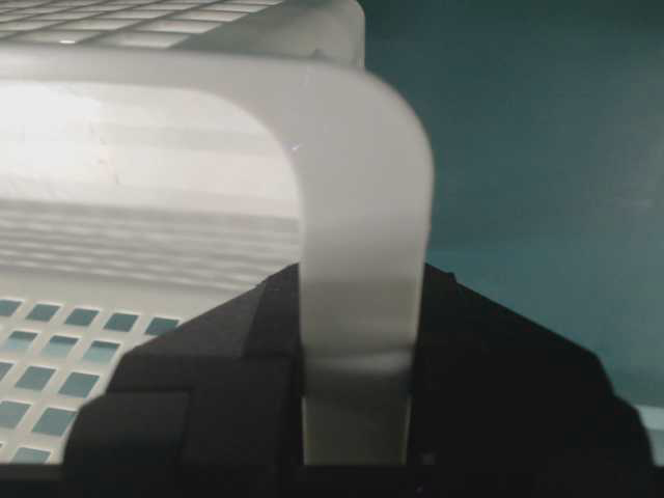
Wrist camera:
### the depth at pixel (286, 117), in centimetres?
9.3

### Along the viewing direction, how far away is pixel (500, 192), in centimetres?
24.0

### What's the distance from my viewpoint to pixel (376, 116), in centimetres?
9.2

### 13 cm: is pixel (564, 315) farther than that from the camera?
yes

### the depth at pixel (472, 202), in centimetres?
24.4

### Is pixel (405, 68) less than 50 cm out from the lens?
yes

